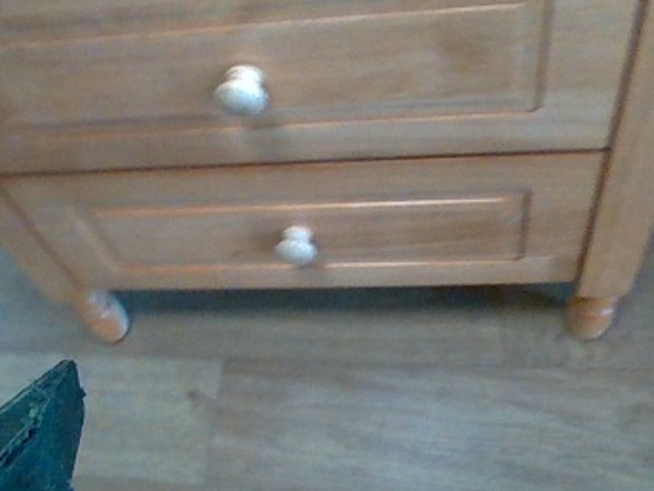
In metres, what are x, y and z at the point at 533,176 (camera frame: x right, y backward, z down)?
(0.118, -0.435, -0.040)

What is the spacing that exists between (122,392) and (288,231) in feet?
0.879

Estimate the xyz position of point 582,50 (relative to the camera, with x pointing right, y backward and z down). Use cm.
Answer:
(11.9, -35.1, -9.1)

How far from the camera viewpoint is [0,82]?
394 millimetres

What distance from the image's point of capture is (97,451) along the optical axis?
63.9 cm

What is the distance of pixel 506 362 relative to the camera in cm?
62.8

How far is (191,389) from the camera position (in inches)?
25.87

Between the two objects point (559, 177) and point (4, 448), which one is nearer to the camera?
point (4, 448)

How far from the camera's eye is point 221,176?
45.2 cm

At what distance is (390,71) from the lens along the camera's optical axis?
14.51 inches

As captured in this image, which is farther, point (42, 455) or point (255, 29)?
point (255, 29)

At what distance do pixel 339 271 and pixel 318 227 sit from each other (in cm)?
6.1

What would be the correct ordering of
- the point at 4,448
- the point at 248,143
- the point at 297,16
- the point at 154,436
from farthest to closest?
1. the point at 154,436
2. the point at 248,143
3. the point at 297,16
4. the point at 4,448

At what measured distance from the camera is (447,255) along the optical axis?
518 mm

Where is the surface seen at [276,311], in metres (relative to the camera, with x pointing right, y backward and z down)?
(-0.046, -0.686, 0.059)

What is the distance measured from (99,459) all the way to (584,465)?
0.388 meters

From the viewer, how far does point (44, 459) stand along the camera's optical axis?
8.7cm

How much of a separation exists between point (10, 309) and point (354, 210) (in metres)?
0.424

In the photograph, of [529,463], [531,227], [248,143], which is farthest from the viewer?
[529,463]

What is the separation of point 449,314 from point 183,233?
0.850 ft

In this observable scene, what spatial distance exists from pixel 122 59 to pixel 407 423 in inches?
14.77

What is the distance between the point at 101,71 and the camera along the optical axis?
382 mm

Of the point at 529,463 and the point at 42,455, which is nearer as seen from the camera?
the point at 42,455
